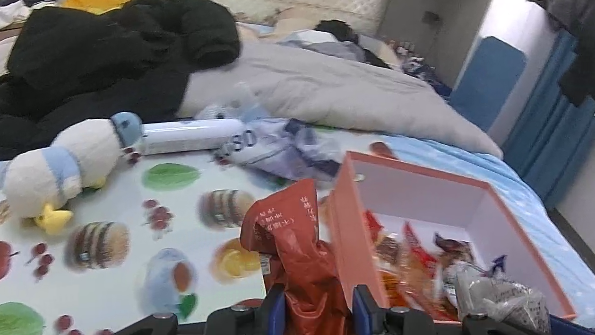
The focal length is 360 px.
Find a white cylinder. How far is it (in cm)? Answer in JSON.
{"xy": [185, 137], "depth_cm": 62.0}
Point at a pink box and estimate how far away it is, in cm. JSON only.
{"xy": [350, 216], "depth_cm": 48.5}
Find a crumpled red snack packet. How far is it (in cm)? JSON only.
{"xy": [299, 254], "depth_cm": 14.8}
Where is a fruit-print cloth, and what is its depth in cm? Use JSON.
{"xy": [109, 245], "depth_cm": 43.3}
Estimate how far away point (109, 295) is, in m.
0.37
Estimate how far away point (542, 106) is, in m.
2.08
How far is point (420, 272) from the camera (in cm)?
50.8
